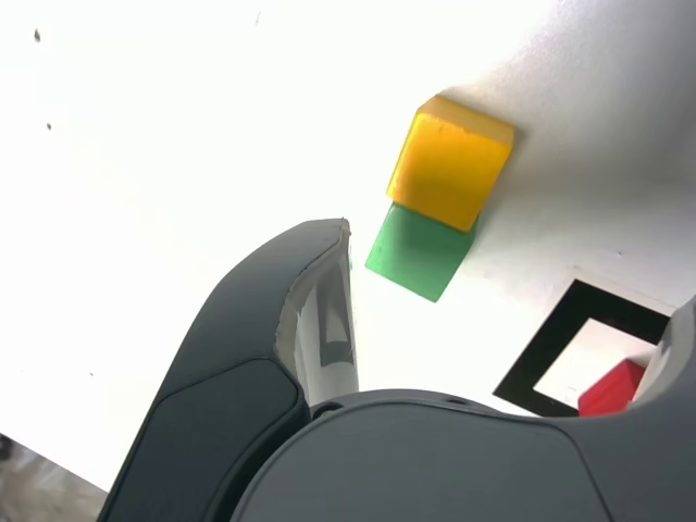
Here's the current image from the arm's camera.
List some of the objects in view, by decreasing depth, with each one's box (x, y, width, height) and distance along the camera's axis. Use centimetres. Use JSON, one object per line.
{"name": "red cube", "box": [579, 360, 66, 57], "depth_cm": 22.6}
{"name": "green cube", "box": [365, 203, 111, 99], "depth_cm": 20.2}
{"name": "yellow cube", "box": [387, 96, 126, 136], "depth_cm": 17.3}

